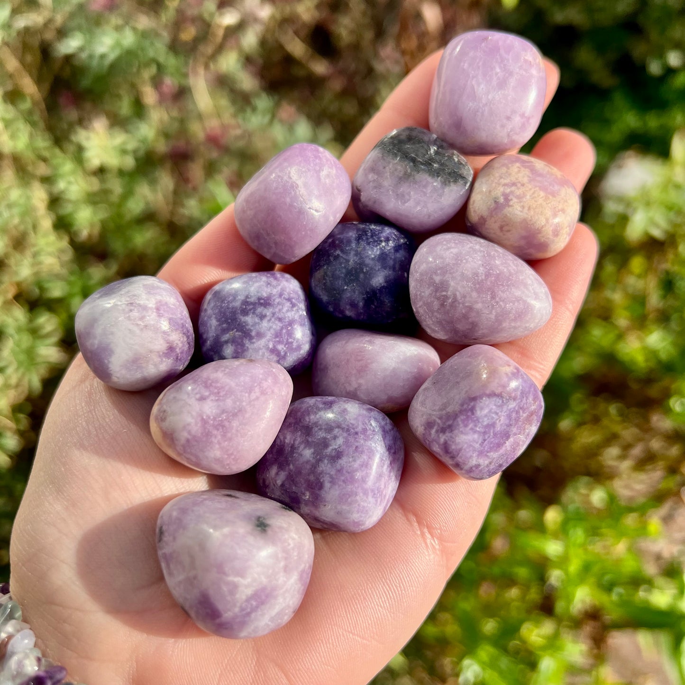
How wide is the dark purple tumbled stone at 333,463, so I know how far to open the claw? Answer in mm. 23
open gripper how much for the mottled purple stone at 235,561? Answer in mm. 26
